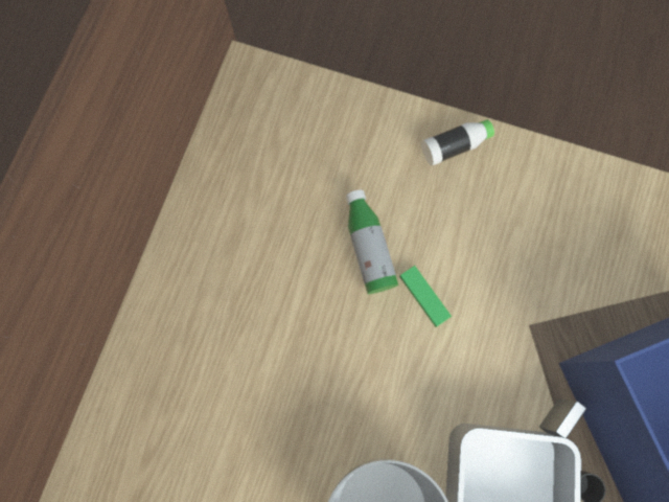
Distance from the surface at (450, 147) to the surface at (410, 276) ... 216 mm
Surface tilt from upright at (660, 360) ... 90°
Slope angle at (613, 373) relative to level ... 90°
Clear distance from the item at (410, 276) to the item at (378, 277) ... 9 mm
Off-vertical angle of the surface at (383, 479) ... 90°
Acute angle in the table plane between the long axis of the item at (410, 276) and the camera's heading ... 34°
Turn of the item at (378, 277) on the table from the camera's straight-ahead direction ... 15°
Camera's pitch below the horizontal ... 78°
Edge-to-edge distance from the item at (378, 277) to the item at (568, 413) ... 293 mm
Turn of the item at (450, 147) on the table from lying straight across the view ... 23°
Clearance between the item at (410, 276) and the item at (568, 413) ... 200 mm
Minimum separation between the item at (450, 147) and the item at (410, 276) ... 168 mm
